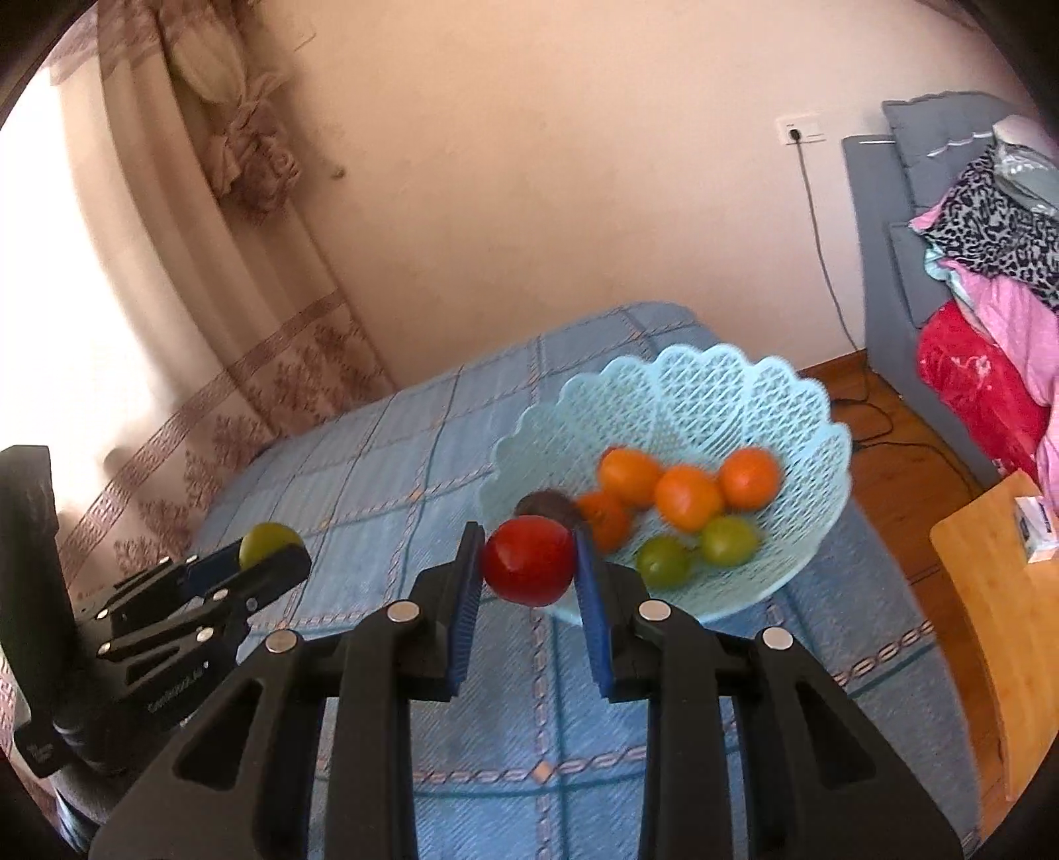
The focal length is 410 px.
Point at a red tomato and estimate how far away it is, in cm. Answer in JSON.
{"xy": [531, 556], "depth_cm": 10.8}
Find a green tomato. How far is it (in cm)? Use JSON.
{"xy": [266, 538], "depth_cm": 15.6}
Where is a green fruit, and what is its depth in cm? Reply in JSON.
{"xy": [729, 542], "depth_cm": 18.0}
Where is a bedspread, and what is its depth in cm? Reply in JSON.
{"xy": [527, 769], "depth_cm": 14.8}
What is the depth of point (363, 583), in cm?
31.0
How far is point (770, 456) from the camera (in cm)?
20.1
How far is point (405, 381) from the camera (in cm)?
133.5
